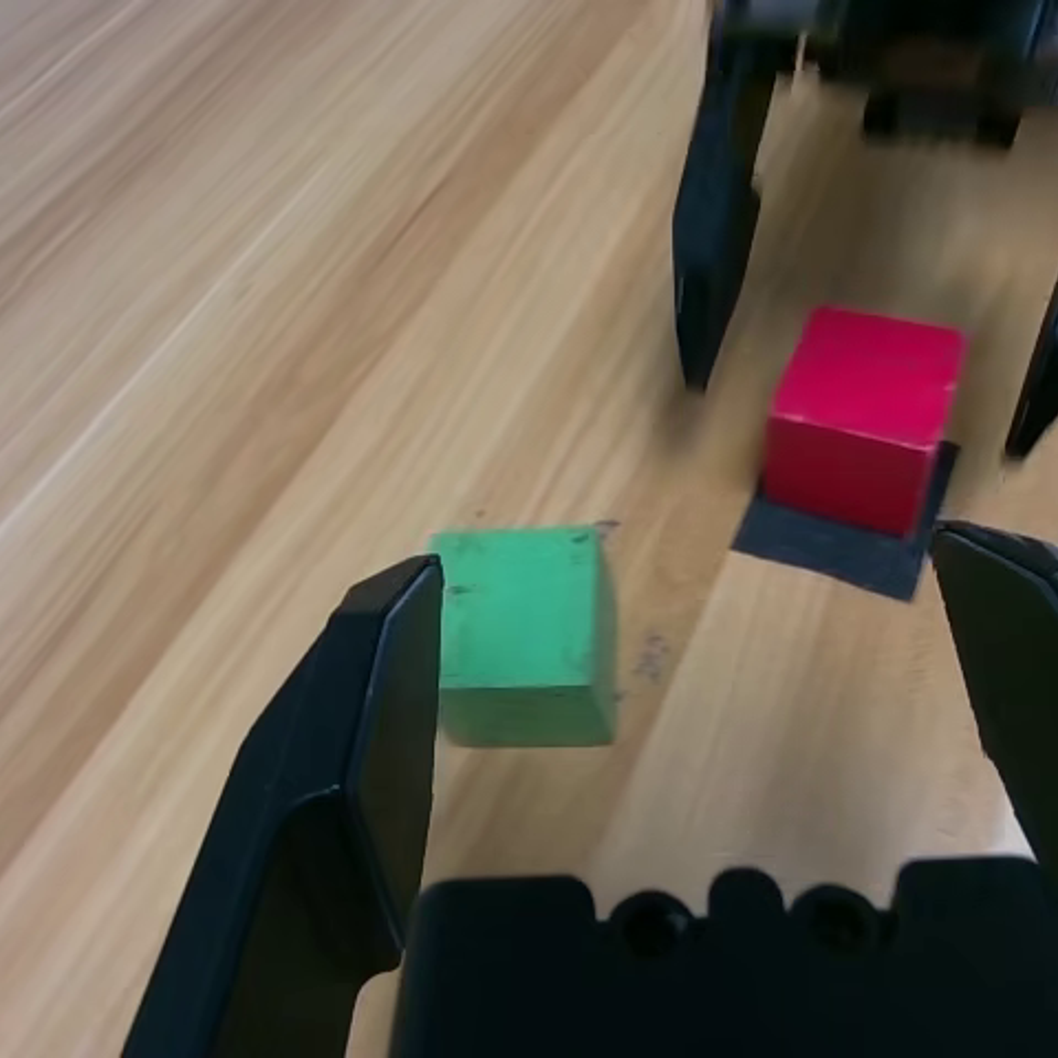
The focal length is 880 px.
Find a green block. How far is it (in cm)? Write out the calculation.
Position in the image: (530, 605)
Endpoints: (520, 529), (529, 743)
Span in pixels = √((529 - 520)² + (743 - 529)²) = 214 px
True span ≈ 5.1 cm
Distance = focal length · true span / span in pixels = 880 · 5.1 / 214 = 21.0 cm
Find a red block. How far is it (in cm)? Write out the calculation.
Position in the image: (862, 402)
Endpoints: (831, 519), (886, 319)
Span in pixels = √((886 - 831)² + (519 - 319)²) = 207 px
True span ≈ 5.4 cm
Distance = focal length · true span / span in pixels = 880 · 5.4 / 207 = 23.0 cm
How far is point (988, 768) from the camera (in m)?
0.196
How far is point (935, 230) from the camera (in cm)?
29.3
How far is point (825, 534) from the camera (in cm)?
23.6
